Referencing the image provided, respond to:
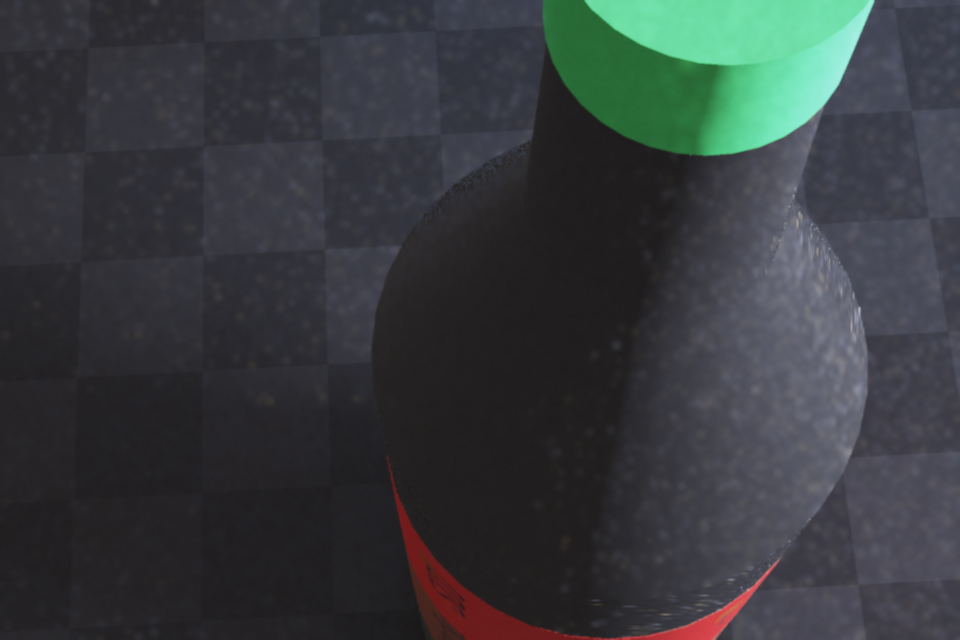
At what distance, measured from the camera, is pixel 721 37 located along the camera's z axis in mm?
137

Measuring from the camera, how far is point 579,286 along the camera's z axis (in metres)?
0.190

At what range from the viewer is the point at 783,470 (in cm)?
22.6

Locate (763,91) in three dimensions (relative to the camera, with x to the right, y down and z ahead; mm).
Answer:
(25, -20, 141)

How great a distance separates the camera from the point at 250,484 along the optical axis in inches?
17.06

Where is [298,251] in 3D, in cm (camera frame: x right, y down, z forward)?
(-5.1, -1.9, 45.7)

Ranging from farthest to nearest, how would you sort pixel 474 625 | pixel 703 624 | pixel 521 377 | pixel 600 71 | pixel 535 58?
pixel 535 58 > pixel 474 625 > pixel 703 624 > pixel 521 377 > pixel 600 71

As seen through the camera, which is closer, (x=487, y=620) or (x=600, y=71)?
(x=600, y=71)

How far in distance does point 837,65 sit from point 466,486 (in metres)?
0.103

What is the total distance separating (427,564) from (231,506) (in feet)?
0.500

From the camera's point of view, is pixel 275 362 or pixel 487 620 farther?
pixel 275 362

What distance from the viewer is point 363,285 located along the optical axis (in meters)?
0.453

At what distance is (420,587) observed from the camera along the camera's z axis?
33.4 centimetres

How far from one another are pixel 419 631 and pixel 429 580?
120mm

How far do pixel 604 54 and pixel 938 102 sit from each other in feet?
1.163

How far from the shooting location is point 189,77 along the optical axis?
1.562ft

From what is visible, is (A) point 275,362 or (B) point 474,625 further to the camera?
(A) point 275,362

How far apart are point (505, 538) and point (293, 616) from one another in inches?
7.90

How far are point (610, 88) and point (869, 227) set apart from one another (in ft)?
1.074

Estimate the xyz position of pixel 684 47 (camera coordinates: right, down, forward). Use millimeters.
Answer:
(17, -23, 137)

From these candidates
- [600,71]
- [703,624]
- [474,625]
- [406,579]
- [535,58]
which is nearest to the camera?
[600,71]

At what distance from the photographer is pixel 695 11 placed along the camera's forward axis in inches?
5.43

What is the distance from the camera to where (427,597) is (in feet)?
1.081
